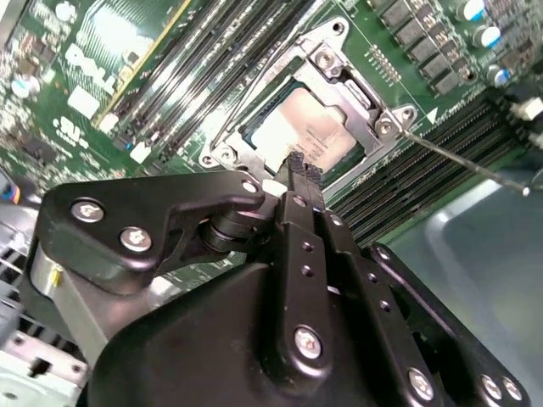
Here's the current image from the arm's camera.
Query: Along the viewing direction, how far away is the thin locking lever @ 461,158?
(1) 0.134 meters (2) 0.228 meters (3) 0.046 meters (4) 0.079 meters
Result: 1
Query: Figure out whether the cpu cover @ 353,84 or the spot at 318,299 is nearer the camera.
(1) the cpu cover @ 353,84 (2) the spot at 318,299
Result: 2
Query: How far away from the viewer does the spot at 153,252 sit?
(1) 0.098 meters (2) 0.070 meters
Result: 2
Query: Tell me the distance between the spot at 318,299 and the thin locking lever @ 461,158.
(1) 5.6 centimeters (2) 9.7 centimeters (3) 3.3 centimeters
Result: 2
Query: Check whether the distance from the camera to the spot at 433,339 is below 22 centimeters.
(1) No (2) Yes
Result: 2
